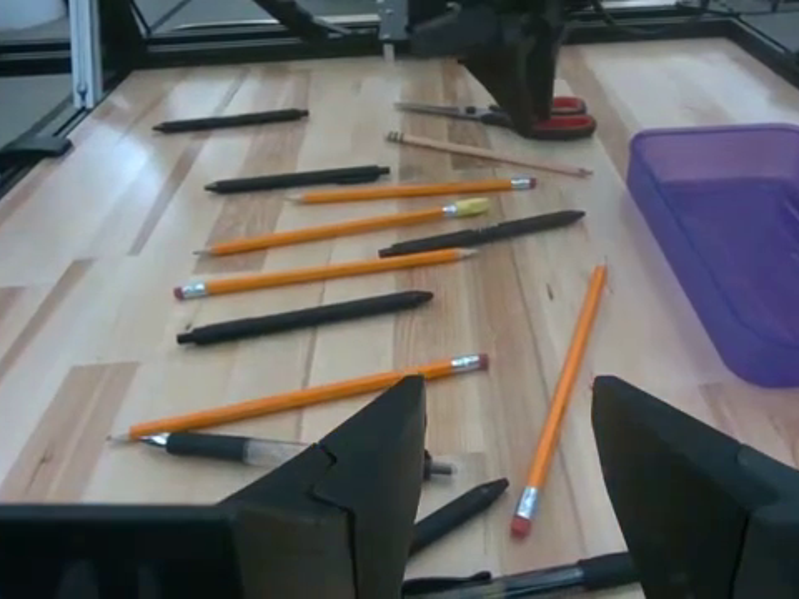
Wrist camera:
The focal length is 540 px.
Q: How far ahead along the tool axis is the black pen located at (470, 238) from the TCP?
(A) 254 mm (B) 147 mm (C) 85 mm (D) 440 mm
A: (A)
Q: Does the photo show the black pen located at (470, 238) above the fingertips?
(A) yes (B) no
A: (A)
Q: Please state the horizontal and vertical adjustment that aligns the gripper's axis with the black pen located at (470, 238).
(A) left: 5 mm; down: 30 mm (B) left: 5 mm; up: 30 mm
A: (A)
